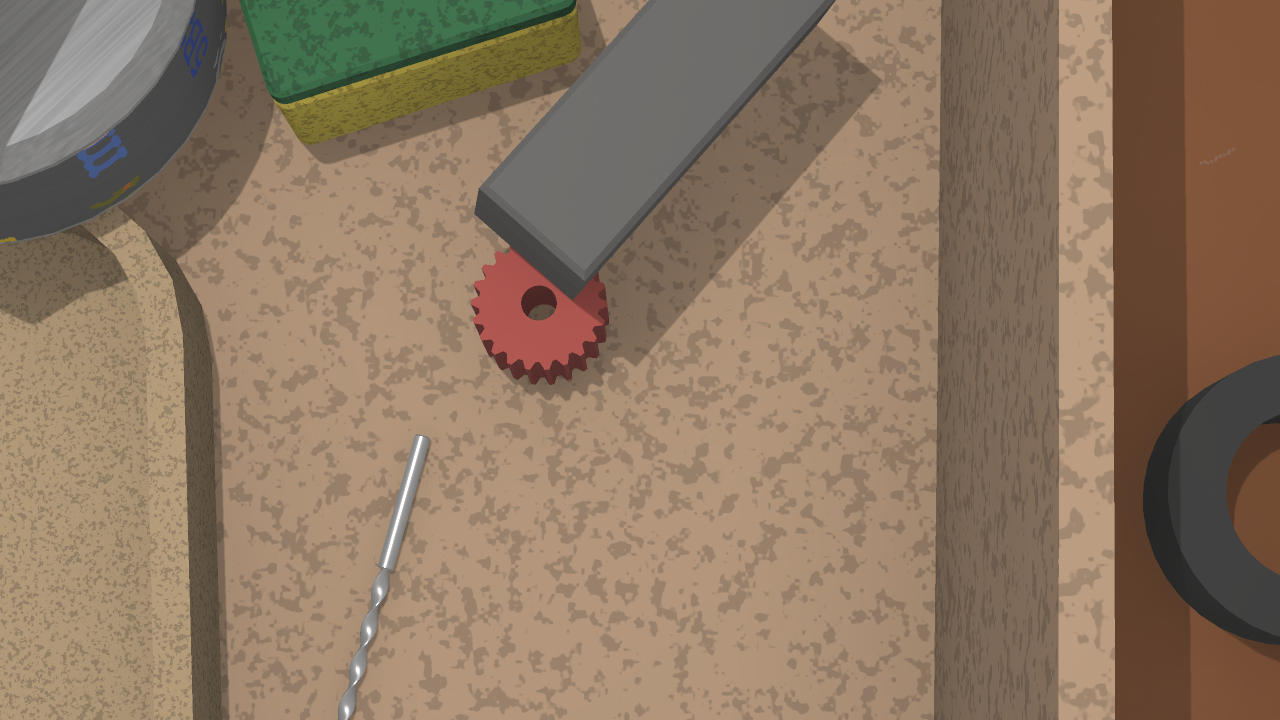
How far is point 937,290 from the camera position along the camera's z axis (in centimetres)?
39.0

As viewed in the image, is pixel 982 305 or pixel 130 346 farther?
pixel 130 346

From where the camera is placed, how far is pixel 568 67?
39.8 cm

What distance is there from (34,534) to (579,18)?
0.477 ft

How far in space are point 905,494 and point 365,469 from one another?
0.339 ft

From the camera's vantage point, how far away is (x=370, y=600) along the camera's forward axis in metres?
0.381

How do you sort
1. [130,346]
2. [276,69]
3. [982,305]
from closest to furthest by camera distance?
[982,305]
[276,69]
[130,346]

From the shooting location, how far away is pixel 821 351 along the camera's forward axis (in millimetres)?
388

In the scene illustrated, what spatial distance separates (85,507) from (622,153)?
4.94 inches

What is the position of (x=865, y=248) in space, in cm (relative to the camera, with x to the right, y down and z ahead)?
(4.4, -2.2, 39.2)

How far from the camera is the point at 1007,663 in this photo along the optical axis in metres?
0.301

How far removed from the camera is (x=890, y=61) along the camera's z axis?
39.8 centimetres

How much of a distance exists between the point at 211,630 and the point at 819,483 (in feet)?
0.385

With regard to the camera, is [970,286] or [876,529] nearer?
[970,286]

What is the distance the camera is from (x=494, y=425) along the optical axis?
386 millimetres

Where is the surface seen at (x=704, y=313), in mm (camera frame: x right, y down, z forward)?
(13, -9, 390)

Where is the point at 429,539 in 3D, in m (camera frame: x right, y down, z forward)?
(-0.040, 0.034, 0.383)

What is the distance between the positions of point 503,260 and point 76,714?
11.6 cm

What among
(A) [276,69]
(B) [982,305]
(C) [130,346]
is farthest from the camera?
(C) [130,346]

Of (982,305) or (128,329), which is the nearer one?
(982,305)

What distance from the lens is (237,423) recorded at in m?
0.387

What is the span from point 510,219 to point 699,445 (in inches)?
2.58

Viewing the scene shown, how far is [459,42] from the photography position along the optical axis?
0.365 meters
